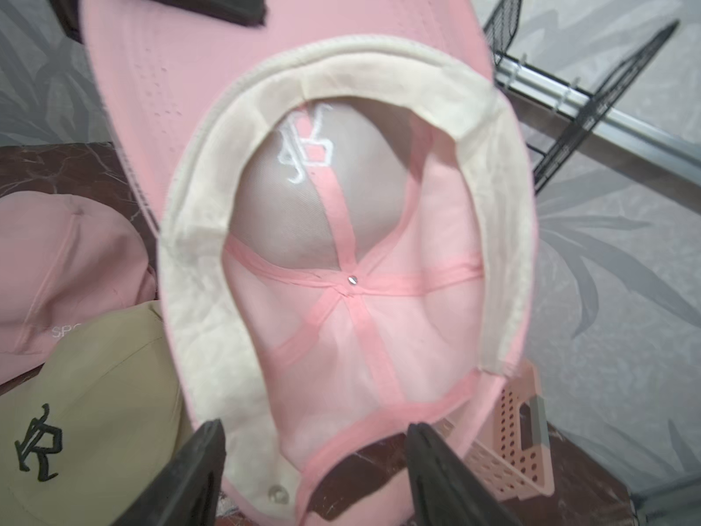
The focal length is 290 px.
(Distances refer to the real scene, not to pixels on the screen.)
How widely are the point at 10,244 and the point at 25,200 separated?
58mm

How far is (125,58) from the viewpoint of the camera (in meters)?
0.119

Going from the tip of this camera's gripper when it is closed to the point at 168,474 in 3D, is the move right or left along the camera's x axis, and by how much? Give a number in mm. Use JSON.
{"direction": "left", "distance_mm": 31}

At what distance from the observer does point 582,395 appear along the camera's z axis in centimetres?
56.3

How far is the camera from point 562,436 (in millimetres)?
550

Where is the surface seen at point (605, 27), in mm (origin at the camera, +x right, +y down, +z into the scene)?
(317, -276, 421)

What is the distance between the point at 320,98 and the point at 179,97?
73 mm

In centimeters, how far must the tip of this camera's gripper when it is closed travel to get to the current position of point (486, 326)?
10.2

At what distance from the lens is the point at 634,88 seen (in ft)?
1.382

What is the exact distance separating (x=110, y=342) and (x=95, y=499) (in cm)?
10.8

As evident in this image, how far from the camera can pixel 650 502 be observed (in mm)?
537

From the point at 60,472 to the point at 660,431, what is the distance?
2.547 ft

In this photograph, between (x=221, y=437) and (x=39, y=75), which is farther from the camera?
(x=39, y=75)

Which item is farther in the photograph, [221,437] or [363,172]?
[363,172]

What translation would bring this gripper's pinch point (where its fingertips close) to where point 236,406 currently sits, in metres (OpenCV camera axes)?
(-0.033, 0.001, 0.016)

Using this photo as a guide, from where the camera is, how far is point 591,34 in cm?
42.8

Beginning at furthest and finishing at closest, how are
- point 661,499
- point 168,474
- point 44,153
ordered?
1. point 661,499
2. point 44,153
3. point 168,474

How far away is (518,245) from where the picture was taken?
0.148m

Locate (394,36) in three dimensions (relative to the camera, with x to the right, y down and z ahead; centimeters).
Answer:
(2.3, -11.6, 16.8)

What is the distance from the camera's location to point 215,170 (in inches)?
5.14

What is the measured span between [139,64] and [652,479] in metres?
0.832

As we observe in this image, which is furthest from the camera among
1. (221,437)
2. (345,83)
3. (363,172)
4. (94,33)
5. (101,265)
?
(101,265)

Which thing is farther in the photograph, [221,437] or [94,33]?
[94,33]

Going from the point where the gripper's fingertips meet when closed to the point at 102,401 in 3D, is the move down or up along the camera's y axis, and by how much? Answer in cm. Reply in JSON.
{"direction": "down", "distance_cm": 4.6}

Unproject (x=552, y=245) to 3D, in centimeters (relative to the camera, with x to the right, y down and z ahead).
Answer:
(31.6, -2.5, 51.8)

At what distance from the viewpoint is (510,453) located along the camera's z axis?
42.8cm

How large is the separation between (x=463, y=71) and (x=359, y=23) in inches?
2.48
